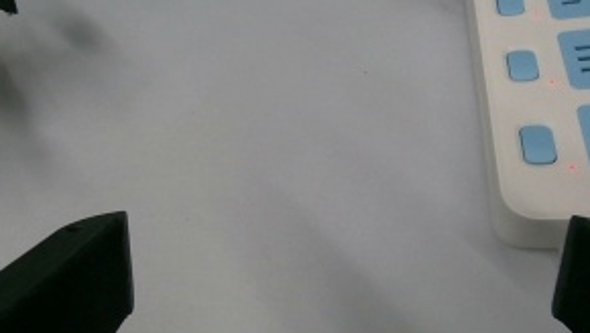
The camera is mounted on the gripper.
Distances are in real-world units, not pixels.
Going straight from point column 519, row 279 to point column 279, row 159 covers 0.124 m.
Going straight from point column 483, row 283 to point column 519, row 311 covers 0.016 m.
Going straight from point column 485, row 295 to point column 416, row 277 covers 0.027 m.
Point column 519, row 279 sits 0.169 m from the camera.
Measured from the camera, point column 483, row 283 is 0.172 m away.
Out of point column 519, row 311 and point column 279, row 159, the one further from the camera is point column 279, row 159.
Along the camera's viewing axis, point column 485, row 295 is 0.169 m out.
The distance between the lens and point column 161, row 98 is 0.283 m.
